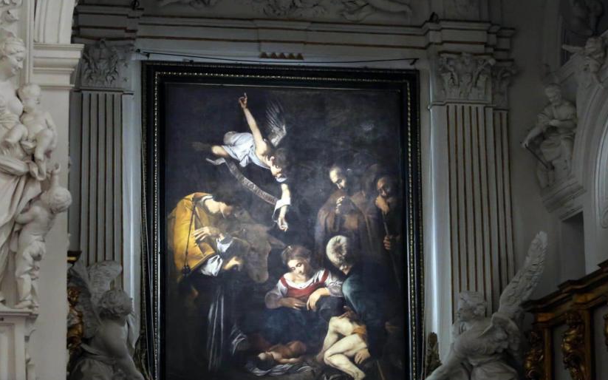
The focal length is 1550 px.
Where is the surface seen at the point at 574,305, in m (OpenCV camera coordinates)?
(2.38, 1.02, 13.58)

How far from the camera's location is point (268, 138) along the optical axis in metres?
15.8

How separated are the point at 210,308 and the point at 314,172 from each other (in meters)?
1.76

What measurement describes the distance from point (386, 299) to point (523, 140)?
7.14 feet

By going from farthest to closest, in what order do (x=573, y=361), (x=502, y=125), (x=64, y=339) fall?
1. (x=502, y=125)
2. (x=573, y=361)
3. (x=64, y=339)

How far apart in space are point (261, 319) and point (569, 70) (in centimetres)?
393

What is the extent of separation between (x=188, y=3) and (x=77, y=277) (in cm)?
336

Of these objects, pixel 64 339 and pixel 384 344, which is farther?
pixel 384 344

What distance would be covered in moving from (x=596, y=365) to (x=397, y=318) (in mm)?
2781

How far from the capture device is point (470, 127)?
1584cm

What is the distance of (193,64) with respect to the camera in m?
15.9

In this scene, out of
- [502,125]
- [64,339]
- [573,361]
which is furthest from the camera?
[502,125]

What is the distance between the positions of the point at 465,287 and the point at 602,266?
116 inches

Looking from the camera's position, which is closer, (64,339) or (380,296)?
(64,339)

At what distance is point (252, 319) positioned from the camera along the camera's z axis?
50.4ft

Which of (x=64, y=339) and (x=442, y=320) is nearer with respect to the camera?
(x=64, y=339)

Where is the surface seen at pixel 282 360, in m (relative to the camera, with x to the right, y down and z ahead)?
(-0.21, 1.68, 15.30)

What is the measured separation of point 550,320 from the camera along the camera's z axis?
14.4 m

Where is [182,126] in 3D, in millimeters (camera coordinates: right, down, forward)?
(-1224, -646, 15739)

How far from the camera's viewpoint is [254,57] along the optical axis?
52.4ft

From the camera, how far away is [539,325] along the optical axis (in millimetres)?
14551

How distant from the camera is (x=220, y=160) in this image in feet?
51.5

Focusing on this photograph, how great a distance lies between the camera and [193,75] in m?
15.9
